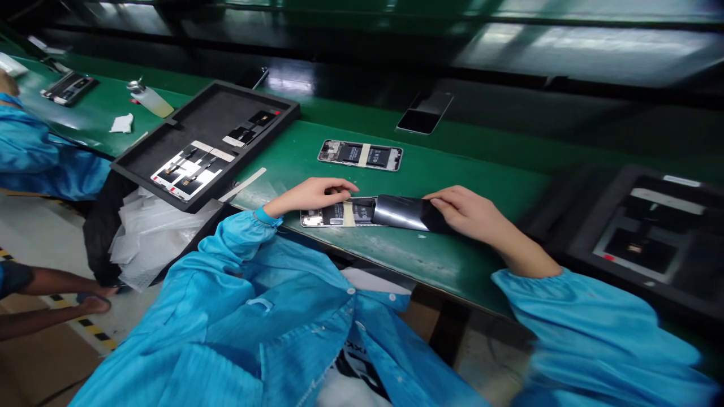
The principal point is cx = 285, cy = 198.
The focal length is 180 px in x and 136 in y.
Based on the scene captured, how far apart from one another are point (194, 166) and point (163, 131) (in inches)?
7.48

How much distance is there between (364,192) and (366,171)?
0.061 meters

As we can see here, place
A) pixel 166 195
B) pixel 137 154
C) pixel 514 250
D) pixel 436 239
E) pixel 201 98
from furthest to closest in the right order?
1. pixel 201 98
2. pixel 137 154
3. pixel 166 195
4. pixel 436 239
5. pixel 514 250

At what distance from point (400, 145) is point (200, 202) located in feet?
1.569

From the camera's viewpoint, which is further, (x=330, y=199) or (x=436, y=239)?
(x=436, y=239)

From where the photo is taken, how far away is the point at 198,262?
289 millimetres

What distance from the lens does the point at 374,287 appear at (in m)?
0.467

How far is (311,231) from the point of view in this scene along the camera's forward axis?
1.142 feet

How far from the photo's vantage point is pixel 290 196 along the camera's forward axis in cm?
29.2

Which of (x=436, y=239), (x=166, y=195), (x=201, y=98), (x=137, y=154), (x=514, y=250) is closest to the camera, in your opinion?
(x=514, y=250)

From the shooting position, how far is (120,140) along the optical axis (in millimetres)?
542

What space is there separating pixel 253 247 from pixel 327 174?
0.859 ft

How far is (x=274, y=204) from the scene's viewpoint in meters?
0.295

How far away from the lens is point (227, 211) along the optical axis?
41.9cm

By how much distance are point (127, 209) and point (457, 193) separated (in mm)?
891

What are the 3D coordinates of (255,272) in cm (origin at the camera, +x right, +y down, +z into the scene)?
(-7.9, 26.2, 46.9)

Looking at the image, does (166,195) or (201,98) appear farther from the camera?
(201,98)

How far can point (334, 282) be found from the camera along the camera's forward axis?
42.8 cm

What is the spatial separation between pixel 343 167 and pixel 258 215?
0.762ft

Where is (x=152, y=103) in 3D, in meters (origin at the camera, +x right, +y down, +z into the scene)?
(-0.367, -0.352, 0.488)

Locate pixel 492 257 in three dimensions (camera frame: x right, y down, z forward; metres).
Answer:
(0.353, 0.133, 0.299)

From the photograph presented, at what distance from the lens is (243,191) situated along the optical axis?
40.7 cm

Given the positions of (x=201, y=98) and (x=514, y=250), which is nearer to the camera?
(x=514, y=250)
